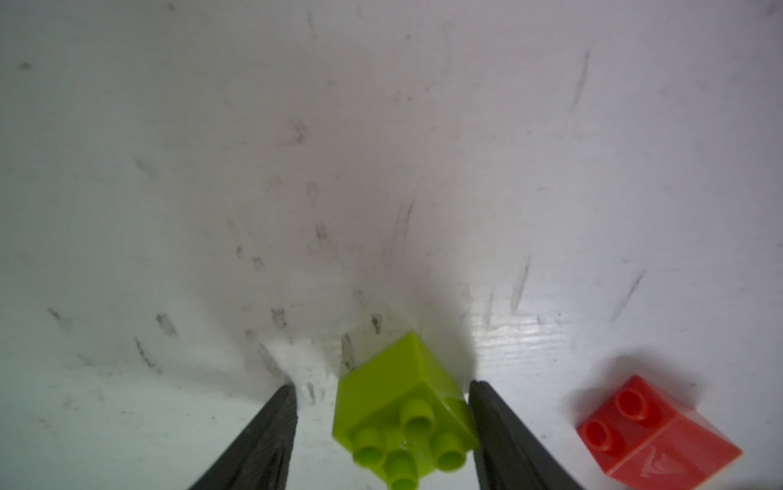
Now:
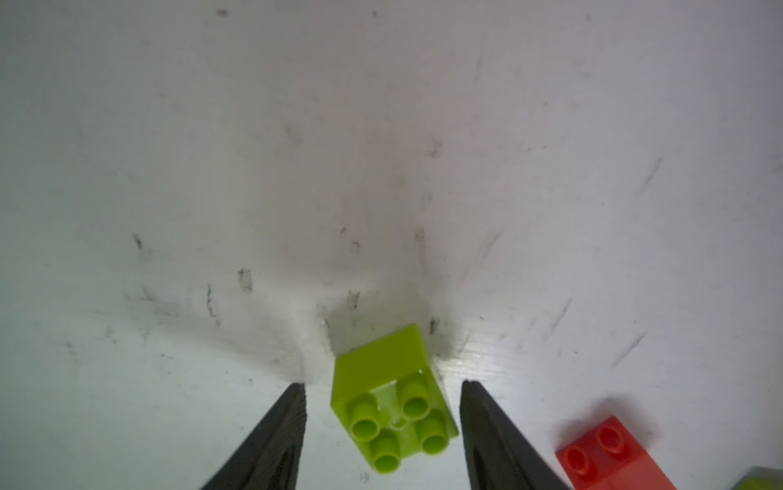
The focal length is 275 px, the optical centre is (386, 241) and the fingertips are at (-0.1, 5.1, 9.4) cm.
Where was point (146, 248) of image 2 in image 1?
[64, 318]
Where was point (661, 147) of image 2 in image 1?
[584, 37]
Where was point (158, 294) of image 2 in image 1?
[93, 357]
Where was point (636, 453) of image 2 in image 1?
[666, 415]
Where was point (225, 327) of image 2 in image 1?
[167, 374]
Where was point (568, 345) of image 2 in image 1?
[547, 308]
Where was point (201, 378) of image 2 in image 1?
[167, 426]
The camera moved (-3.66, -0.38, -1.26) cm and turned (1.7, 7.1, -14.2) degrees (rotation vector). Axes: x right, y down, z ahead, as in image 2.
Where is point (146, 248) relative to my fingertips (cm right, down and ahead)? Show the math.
Same point in image 1: (64, 318)
Lens distortion: small
Corrected for the turn = (64, 318) rotated by (-1.7, -7.1, 14.2) degrees = (-46, 240)
Parallax in x = -46 − 146 = -192 px
Pixels from centre = -46 − 386 = -432 px
Depth = (focal length × move right − pixels from centre × move ahead) ÷ parallax = (275 × (-3.66) − (-432) × (-1.26)) ÷ (-192) = (-1006.5 − 544.32) ÷ (-192) = -1550.82 ÷ (-192) = 8.1 cm
Right of the camera = (x − centre x) × depth ÷ focal length = (146 − 386) × 8.1 ÷ 275 = -7.1 cm
Down from the camera = (y − centre y) × depth ÷ focal length = (248 − 241) × 8.1 ÷ 275 = 0.2 cm
From the fingertips = (right, down, depth) − fingertips = (-7.1, 0.2, 8.1) − (-0.1, 5.1, 9.4) = (-7.0, -4.9, -1.3) cm
Is that point where the fingertips would close? no
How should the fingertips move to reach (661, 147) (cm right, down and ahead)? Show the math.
Same point in image 1: (584, 37)
Lens distortion: small
Corrected for the turn = (584, 37) rotated by (-1.7, -7.1, 14.2) degrees = (571, 110)
Parallax in x = 571 − 661 = -90 px
Pixels from centre = 571 − 386 = 185 px
Depth = (focal length × move right − pixels from centre × move ahead) ÷ parallax = (275 × (-3.66) − 185 × (-1.26)) ÷ (-90) = (-1006.5 − (-233.1)) ÷ (-90) = -773.4 ÷ (-90) = 8.6 cm
Right of the camera ≈ 8.7 cm
Down from the camera ≈ -2.8 cm
From the fingertips = (right, down, depth) − fingertips = (8.7, -2.8, 8.6) − (-0.1, 5.1, 9.4) = (8.8, -7.9, -0.8) cm
Is that point where the fingertips would close? no
